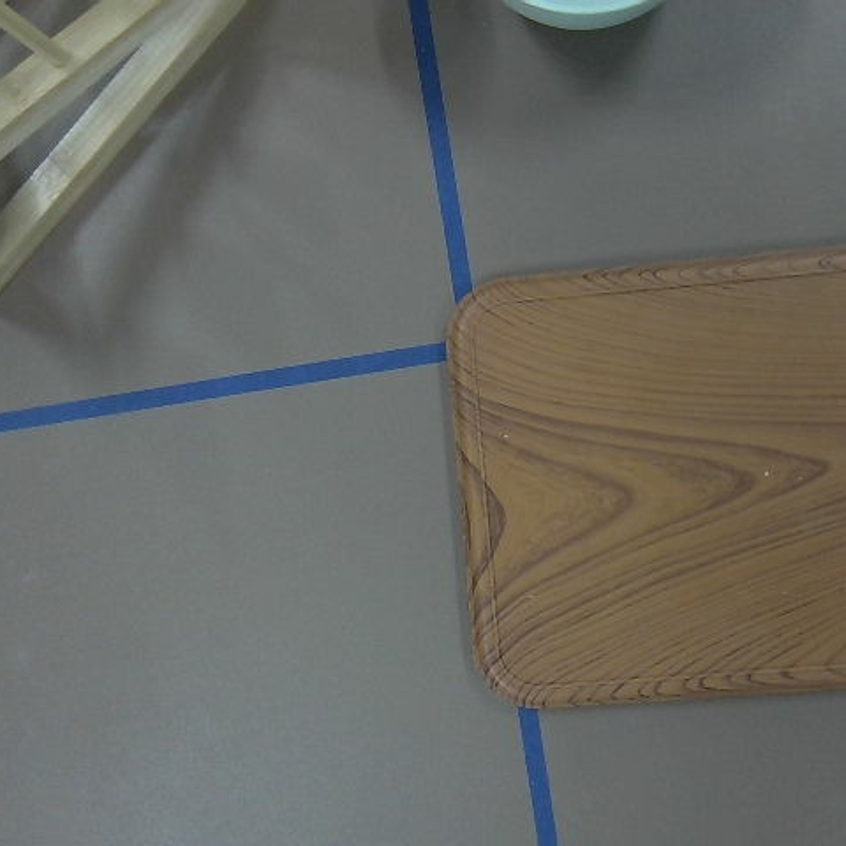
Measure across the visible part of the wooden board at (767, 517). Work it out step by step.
Real size ≈ 21.2 cm
Edge pixels: (749, 257), (779, 690)
Size in the image = sqrt((779 - 749)^2 + (690 - 257)^2) = 434 px
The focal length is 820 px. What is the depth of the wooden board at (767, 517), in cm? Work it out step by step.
Distance from the camera = focal length * real size / size in the image = 820 * 21.2 / 434 = 40.1 cm
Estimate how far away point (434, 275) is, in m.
0.423
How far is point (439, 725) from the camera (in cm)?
41.9
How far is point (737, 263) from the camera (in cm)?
40.4
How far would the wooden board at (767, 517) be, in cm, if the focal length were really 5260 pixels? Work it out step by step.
Distance from the camera = focal length * real size / size in the image = 5260 * 21.2 / 434 = 256.9 cm
